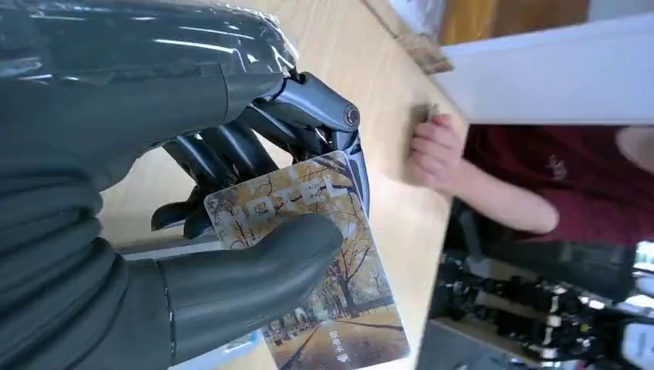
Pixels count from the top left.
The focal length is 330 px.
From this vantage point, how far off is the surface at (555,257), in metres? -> 0.849 metres
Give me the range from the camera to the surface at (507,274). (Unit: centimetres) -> 198.0 centimetres
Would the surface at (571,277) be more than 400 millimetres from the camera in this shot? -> Yes
